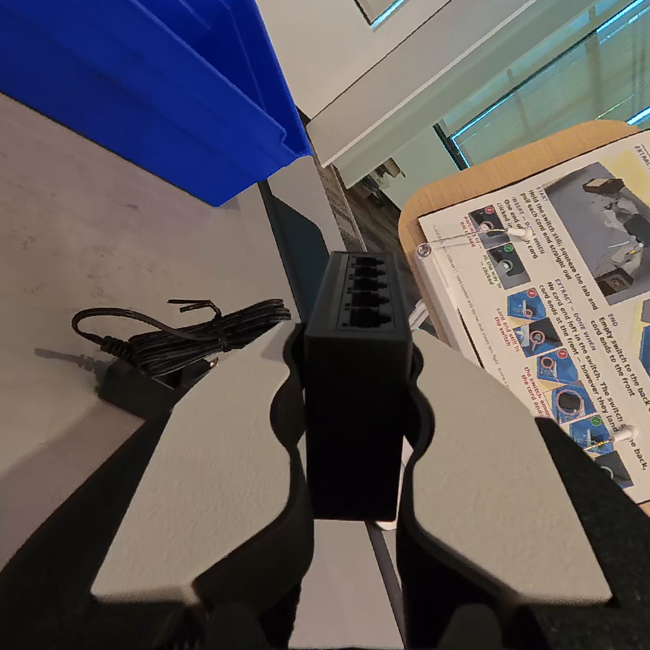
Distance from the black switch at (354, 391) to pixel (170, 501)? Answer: Roughly 0.046 metres in a straight line.
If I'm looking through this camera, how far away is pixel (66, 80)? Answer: Roughly 0.304 metres.
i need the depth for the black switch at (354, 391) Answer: I'd say 0.104 metres.
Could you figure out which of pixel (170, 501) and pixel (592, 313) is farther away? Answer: It would be pixel (592, 313).
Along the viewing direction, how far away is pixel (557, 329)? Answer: Around 0.362 metres.
